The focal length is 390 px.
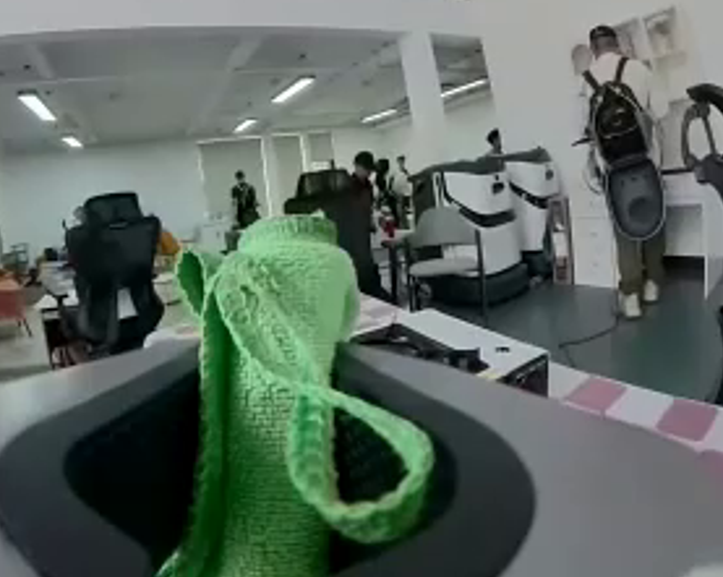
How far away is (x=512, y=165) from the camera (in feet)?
10.40

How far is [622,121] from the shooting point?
1.99 meters

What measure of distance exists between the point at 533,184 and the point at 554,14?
1.50 meters

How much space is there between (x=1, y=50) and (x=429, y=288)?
421.1 centimetres

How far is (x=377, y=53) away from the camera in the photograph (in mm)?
4242

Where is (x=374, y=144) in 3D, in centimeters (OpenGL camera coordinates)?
(29.5, 251.9, -677.2)

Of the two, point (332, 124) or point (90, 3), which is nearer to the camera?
point (90, 3)

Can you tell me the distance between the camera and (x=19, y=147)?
483.3 centimetres

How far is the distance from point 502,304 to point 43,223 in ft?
22.84

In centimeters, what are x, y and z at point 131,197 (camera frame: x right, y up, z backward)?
(-118.5, 42.1, -178.3)

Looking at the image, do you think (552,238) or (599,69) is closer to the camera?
(599,69)

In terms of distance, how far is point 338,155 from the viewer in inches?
260.79

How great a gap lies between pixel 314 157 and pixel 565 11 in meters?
4.64

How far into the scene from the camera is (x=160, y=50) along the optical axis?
2.84 meters

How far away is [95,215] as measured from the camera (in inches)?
64.47

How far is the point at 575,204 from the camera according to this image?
293.7cm

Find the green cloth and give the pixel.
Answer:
(272, 445)

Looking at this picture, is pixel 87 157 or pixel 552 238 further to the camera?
pixel 87 157

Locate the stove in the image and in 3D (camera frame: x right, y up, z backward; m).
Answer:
(458, 340), at (0.144, -0.080, -0.622)
